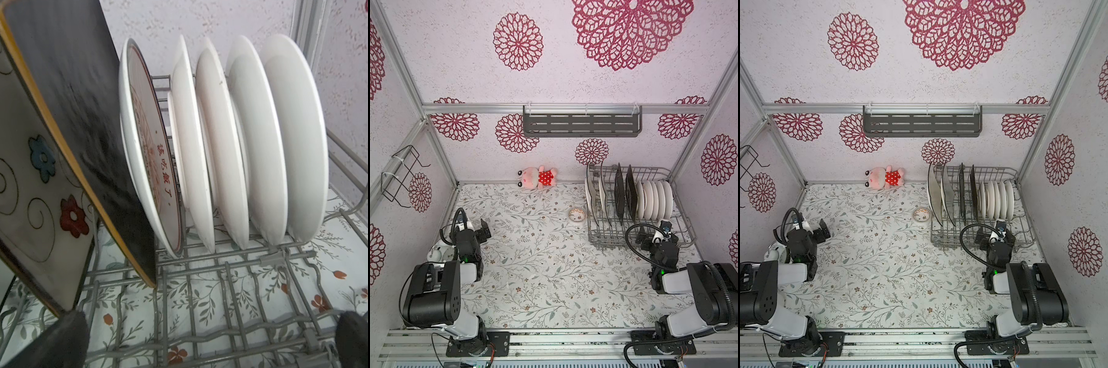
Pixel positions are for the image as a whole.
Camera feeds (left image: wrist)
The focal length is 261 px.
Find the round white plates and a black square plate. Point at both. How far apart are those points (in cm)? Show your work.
Round white plates: pixel (266, 133), depth ~ 16.5 cm
Black square plate: pixel (77, 92), depth ~ 16.2 cm
Gap across the image ~ 12.1 cm
Depth gap = 16.5 - 16.2 = 0.3 cm
Total distance = sqrt(gap across the image**2 + depth gap**2) = sqrt(12.1**2 + 0.3**2) = 12.1 cm
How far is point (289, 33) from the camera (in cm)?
46.4
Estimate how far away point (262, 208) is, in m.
0.182
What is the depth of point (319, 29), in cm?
42.5
